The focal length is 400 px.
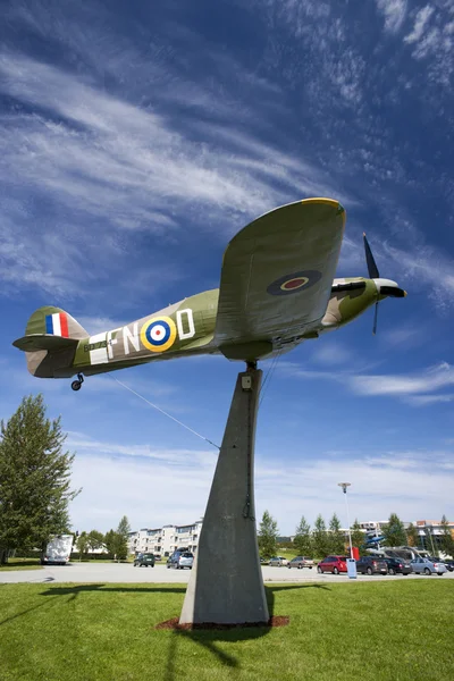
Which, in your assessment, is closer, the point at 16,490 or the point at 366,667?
the point at 366,667

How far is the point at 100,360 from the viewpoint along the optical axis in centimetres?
1278

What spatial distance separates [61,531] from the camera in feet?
114

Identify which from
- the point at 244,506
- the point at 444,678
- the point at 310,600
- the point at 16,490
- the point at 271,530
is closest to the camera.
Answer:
the point at 444,678

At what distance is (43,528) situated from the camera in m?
32.3

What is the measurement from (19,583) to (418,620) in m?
15.6

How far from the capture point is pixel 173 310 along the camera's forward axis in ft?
40.7

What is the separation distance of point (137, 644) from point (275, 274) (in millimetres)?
7844

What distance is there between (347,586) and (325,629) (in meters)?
8.73

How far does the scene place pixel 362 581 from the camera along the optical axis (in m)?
18.5

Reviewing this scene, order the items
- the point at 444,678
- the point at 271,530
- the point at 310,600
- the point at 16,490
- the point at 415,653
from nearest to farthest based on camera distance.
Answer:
the point at 444,678
the point at 415,653
the point at 310,600
the point at 16,490
the point at 271,530

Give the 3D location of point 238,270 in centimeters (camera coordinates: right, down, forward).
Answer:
(24, -139, 796)

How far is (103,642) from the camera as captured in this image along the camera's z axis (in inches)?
315

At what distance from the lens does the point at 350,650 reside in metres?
7.31

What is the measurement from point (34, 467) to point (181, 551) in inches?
633

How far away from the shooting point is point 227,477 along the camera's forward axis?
10414 mm

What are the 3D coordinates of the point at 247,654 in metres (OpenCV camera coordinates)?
(0.38, 5.69, 7.25)

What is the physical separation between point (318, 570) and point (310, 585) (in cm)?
1667

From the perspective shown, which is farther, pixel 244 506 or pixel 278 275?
pixel 244 506

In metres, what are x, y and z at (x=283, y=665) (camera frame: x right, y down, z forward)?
(0.93, 5.39, 6.63)

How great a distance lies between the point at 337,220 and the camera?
689 cm

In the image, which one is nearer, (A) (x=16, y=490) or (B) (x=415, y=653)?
(B) (x=415, y=653)

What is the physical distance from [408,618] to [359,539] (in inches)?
2816
